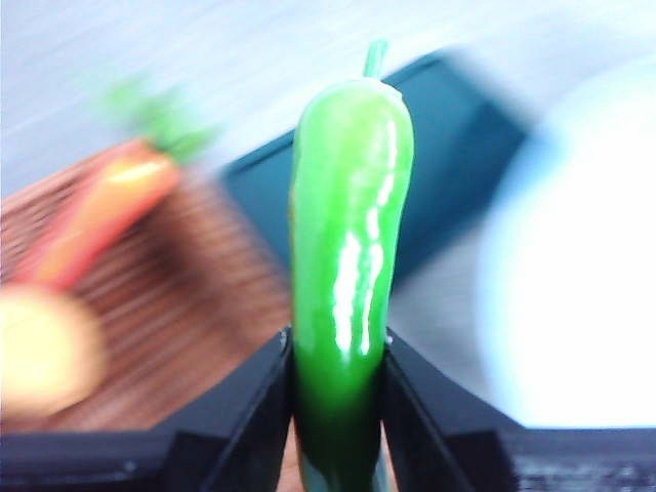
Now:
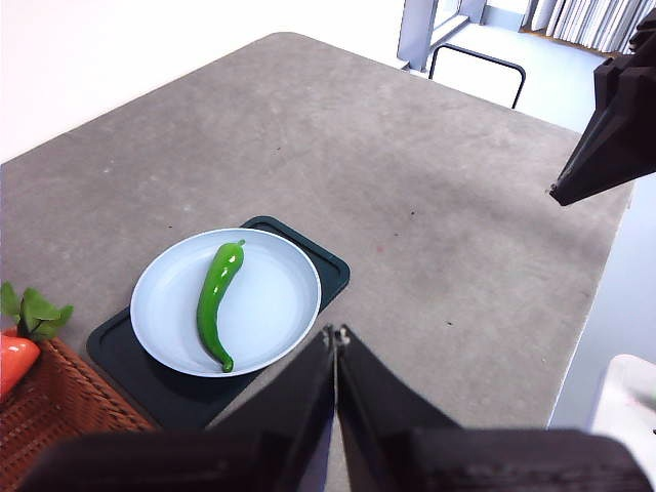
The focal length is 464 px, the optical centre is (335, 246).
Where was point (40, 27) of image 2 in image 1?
out of view
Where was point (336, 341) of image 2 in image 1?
on the gripper
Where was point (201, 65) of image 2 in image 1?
out of view
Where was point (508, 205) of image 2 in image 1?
out of view
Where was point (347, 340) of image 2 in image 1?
on the gripper
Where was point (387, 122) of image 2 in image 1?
out of view
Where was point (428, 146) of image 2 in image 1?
out of view
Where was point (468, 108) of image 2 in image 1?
out of view
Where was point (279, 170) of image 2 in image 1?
out of view
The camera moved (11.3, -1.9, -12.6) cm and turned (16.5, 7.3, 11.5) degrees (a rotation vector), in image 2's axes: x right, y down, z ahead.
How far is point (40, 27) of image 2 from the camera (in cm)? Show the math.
Same point in image 1: out of view, so can't triangulate
Estimated depth ~ 64.1 cm
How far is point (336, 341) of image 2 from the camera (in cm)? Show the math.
Same point in image 1: it moves with the camera, so can't triangulate
Estimated depth ~ 11.7 cm
